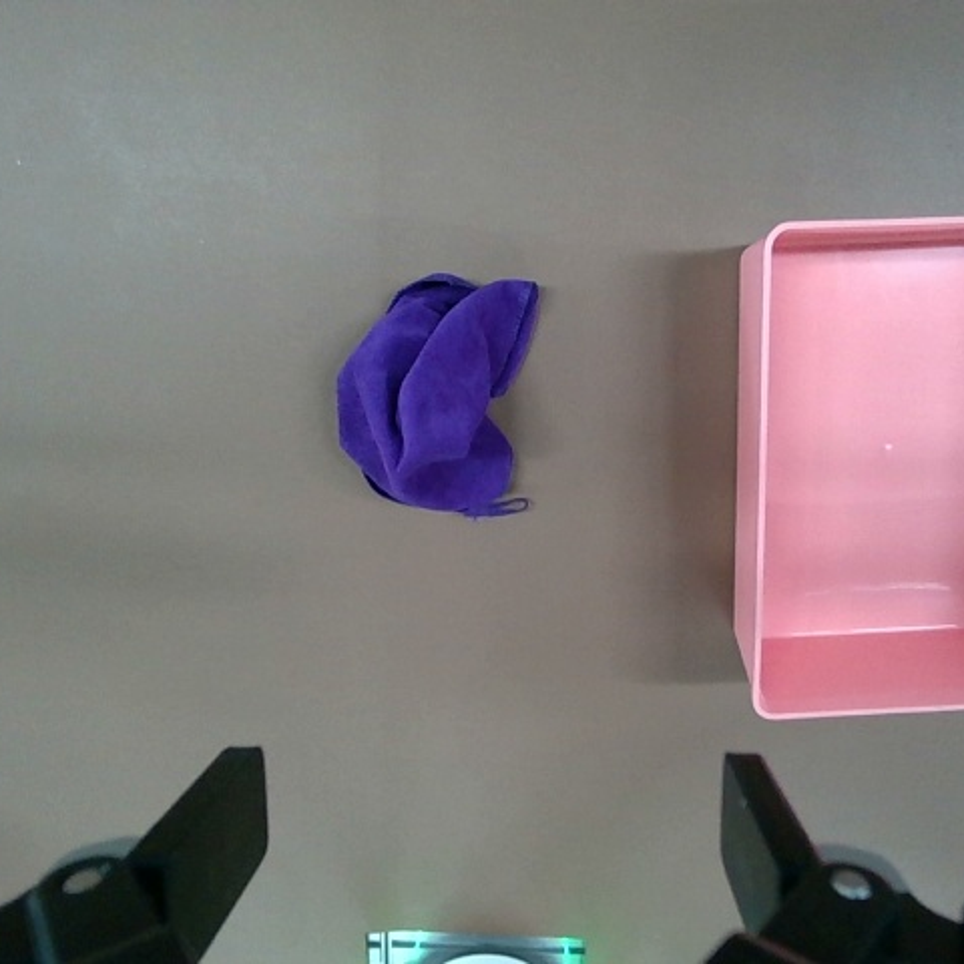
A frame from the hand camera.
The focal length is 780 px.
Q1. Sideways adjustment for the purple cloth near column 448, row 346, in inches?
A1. 2.1 to the left

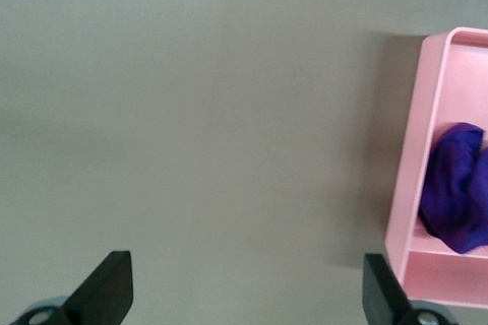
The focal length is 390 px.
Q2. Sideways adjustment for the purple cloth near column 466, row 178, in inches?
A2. 9.9 to the right

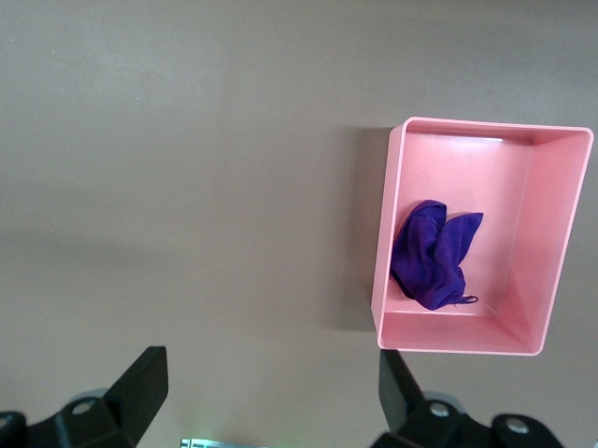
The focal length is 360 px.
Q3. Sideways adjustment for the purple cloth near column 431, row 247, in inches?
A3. 8.2 to the right

